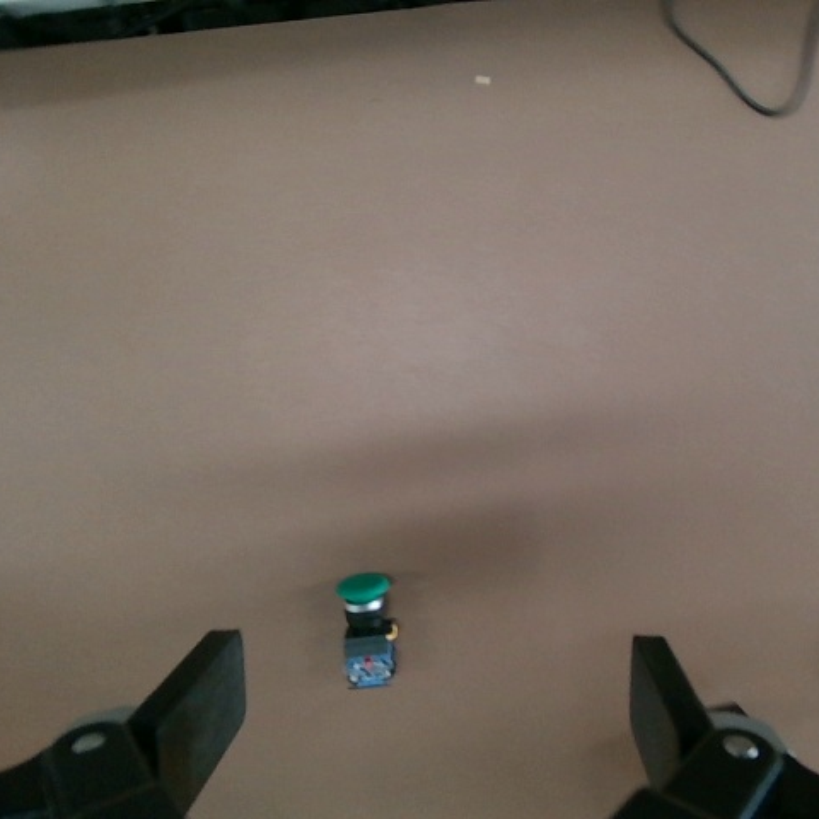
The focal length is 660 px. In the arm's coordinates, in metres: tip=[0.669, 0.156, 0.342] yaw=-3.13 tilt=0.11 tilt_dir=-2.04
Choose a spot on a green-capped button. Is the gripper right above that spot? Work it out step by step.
Green-capped button: pixel (359, 589)
Where the gripper would land: (447, 481)
Offset right in the image: about -0.066 m
Offset up in the image: about -0.076 m
Image right, in the arm's axes = (cos(yaw), sin(yaw)) = (cos(-3.13), sin(-3.13)) = (-1.000, -0.012)
Image up, in the arm's axes = (-sin(yaw), cos(yaw)) = (0.012, -1.000)
Move = offset right * image right + offset up * image up = -0.066 * (-1.000, -0.012) + (-0.076) * (0.012, -1.000) = (0.065, 0.077) m
Goal = tip + move = (0.669, 0.156) + (0.065, 0.077) = (0.734, 0.233) m
Distance to move = sqrt(0.065^2 + 0.077^2) = 0.101 m
Lined up (within 0.02 m)? 0.101 >= 0.02, so no
